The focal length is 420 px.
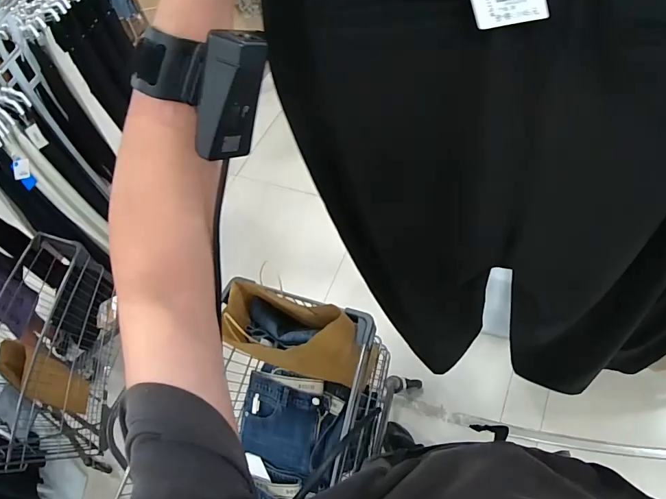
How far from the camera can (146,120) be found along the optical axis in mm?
222

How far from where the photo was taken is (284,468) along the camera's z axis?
89.5 cm

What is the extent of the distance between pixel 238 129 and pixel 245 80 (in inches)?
1.11

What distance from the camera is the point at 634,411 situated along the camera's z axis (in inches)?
49.73

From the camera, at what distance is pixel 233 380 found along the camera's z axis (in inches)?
43.46

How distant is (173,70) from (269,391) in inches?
35.82

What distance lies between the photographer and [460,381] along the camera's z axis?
1468 mm

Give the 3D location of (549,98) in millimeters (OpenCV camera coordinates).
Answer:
(149, -108, 255)

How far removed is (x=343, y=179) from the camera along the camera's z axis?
0.39 m

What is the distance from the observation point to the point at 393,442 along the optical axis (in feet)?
4.46

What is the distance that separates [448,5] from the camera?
222 millimetres

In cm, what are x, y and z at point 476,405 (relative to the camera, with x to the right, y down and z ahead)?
(50.3, 59.8, 143.4)

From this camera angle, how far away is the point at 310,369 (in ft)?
2.68

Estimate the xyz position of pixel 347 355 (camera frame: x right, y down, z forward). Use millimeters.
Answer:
(22, 219, 863)
